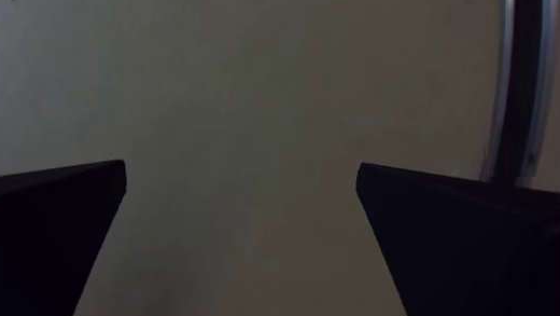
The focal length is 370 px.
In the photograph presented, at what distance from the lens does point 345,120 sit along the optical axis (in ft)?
1.458

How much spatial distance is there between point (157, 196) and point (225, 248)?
0.114 metres

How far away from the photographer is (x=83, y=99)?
0.400 m

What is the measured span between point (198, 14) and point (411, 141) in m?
0.311

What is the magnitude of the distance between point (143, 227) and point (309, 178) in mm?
225

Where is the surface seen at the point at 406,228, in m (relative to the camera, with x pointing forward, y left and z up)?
(0.087, -0.031, -0.018)

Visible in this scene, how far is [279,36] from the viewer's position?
0.402m

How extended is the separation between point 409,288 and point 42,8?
46.7 centimetres

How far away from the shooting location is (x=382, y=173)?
9.7cm

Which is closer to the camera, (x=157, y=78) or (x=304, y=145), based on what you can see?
(x=157, y=78)

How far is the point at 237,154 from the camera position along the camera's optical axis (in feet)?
1.455

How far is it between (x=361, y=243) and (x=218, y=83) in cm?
29.4

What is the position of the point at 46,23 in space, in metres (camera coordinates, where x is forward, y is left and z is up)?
(0.363, 0.283, 0.152)

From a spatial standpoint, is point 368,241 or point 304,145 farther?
point 368,241

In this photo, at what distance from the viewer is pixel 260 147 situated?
443mm

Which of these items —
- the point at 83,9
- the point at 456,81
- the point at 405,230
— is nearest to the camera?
the point at 405,230

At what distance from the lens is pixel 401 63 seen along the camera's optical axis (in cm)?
42.9

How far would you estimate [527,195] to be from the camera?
63 millimetres

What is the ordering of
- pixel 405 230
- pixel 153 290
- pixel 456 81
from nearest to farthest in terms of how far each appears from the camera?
pixel 405 230
pixel 456 81
pixel 153 290

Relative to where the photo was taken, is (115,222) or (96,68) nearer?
(96,68)

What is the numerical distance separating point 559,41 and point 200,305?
66.5 cm

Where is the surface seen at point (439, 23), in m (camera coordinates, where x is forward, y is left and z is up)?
(0.418, -0.208, 0.160)

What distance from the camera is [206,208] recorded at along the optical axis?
463mm
